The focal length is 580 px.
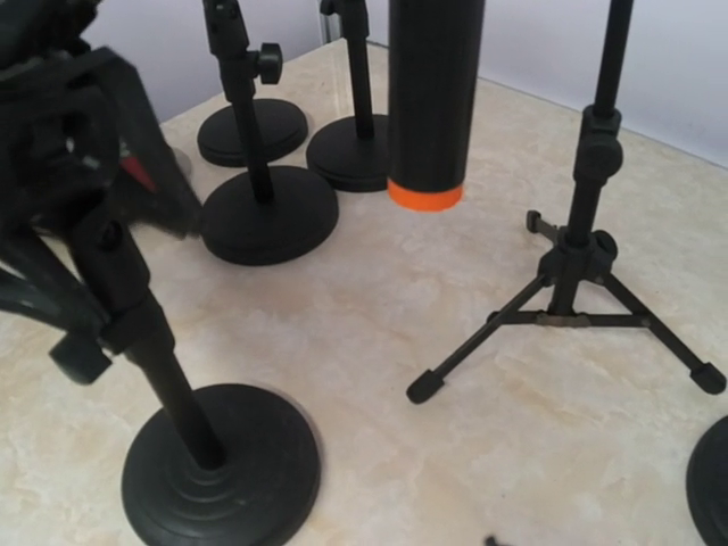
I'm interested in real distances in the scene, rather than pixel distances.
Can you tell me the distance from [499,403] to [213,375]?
0.594 ft

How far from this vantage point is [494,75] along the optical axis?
665 mm

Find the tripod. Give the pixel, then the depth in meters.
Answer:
[569, 307], 0.348 meters

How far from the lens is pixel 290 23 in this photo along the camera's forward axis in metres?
0.75

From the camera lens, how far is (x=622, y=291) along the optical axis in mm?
320

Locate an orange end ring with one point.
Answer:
(425, 198)

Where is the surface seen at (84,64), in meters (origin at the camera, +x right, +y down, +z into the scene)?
(-0.106, -0.081, 0.205)

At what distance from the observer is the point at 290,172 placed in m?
0.49

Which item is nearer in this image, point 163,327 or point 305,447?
point 163,327

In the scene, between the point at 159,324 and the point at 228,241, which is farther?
the point at 228,241

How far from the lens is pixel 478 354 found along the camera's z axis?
1.186 ft

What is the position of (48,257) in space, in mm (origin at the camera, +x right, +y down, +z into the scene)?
(-103, -5, 179)

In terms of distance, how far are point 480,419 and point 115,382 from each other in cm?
23.7

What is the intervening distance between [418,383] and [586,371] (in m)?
0.11

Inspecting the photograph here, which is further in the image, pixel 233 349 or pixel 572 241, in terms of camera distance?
pixel 233 349

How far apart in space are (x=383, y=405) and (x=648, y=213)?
0.915ft

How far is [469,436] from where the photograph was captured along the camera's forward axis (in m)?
0.32

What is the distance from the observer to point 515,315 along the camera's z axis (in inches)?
13.28

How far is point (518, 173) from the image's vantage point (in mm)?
498
